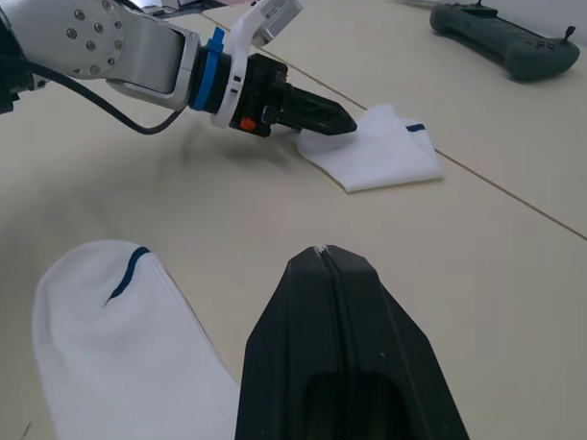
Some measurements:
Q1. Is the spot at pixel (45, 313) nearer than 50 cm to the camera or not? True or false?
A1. True

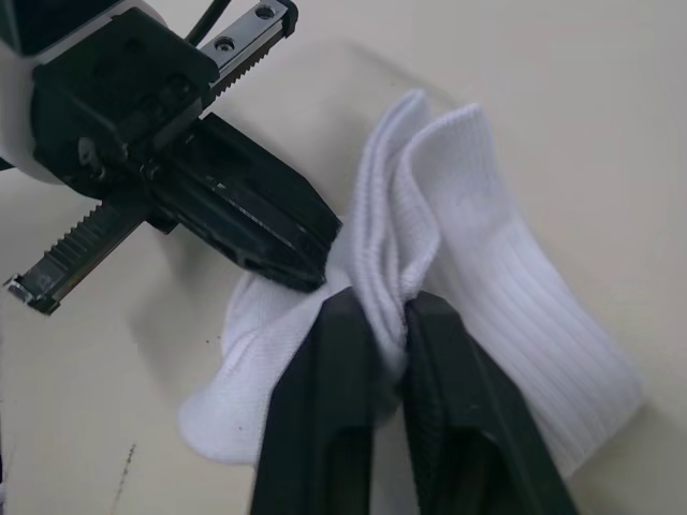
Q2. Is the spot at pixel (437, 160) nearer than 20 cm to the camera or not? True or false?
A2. True

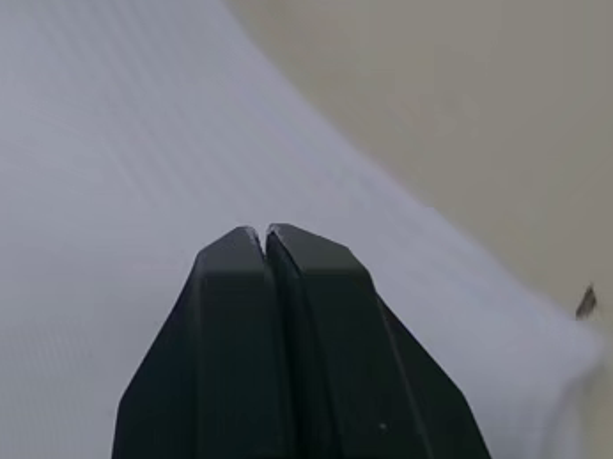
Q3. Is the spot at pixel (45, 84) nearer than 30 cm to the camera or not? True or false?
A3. True

